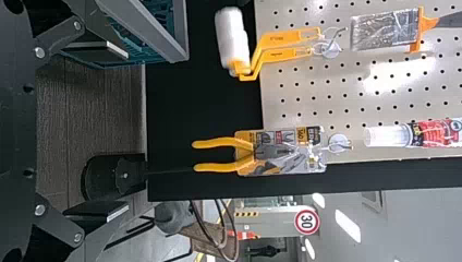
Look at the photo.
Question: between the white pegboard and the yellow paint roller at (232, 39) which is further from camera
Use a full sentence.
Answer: Out of the white pegboard and the yellow paint roller at (232, 39), the one further from the camera is the white pegboard.

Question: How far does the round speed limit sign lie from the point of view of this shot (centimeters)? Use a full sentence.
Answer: The range from the camera to the round speed limit sign is 348.6 cm.

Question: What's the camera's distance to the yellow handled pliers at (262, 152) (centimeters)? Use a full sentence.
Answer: The yellow handled pliers at (262, 152) are at a depth of 36.2 cm.

